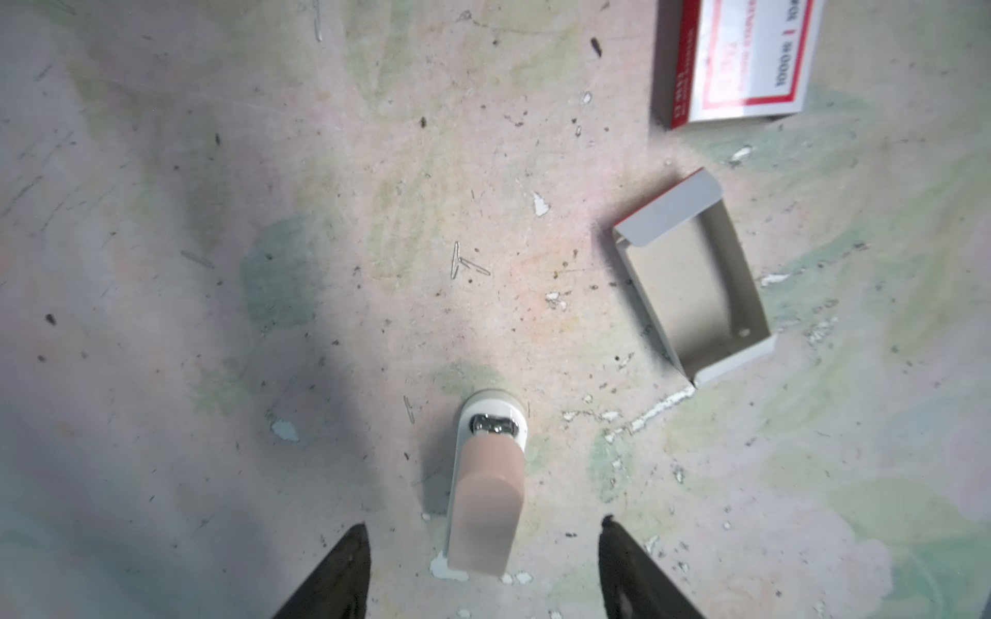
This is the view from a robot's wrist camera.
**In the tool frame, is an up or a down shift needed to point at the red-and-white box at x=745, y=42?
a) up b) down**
a)

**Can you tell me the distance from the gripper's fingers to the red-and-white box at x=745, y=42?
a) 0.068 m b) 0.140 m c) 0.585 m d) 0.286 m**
b)

